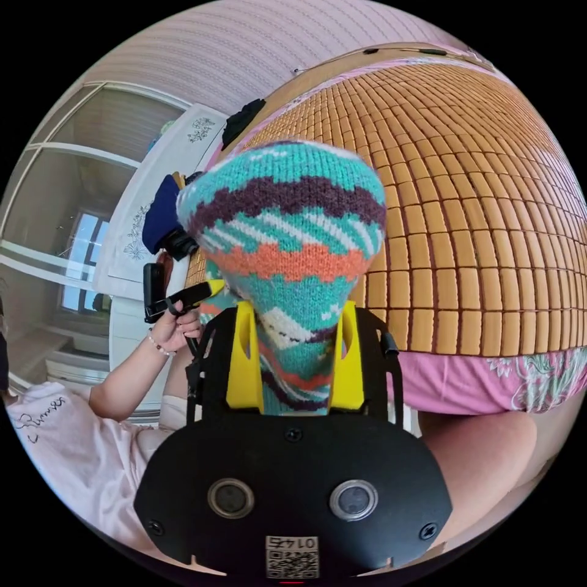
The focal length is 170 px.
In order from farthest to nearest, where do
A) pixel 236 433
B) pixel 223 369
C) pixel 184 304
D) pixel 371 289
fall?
pixel 184 304 → pixel 371 289 → pixel 223 369 → pixel 236 433

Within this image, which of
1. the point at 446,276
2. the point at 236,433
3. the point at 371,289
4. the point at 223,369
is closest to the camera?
the point at 236,433

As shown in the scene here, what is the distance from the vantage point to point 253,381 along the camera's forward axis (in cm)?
6.6

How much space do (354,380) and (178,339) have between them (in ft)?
1.136

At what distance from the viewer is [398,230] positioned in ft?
0.525

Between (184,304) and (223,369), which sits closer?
(223,369)

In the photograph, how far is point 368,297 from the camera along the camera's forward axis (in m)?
0.173

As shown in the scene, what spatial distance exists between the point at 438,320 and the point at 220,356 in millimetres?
173

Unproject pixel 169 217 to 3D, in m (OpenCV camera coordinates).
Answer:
(-0.435, -0.278, 0.458)

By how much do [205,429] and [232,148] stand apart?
4.175ft

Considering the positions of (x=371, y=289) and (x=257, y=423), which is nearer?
(x=257, y=423)

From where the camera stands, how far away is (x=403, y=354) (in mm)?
139

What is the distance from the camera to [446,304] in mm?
121

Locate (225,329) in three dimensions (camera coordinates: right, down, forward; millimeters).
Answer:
(-39, 17, 89)

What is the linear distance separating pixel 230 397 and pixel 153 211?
0.778 meters

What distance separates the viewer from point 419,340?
0.131 m

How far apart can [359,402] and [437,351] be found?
0.120 metres

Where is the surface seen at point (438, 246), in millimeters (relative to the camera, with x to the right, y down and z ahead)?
(142, -52, 130)

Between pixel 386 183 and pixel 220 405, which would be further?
pixel 386 183

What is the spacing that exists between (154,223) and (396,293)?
29.20 inches

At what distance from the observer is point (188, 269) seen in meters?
0.657

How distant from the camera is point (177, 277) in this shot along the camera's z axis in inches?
24.66

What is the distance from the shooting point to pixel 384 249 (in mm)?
169
